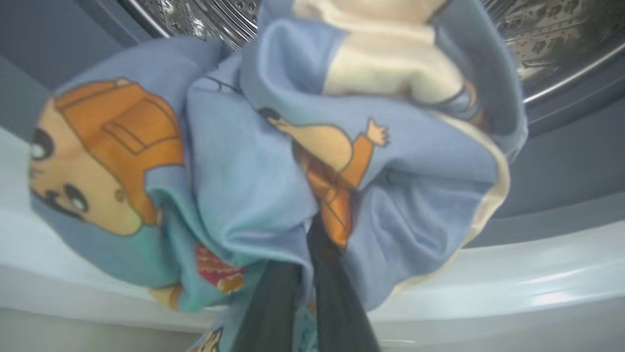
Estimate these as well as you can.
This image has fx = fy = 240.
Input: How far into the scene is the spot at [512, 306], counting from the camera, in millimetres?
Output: ~142 mm.
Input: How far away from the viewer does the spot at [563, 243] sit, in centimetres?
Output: ~12.1 cm.
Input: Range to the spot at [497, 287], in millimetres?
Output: ~143 mm.
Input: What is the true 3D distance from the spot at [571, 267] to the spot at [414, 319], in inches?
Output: ~3.8 in.
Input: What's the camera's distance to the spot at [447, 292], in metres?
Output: ~0.151 m.
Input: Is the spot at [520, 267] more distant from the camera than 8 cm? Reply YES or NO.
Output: YES.
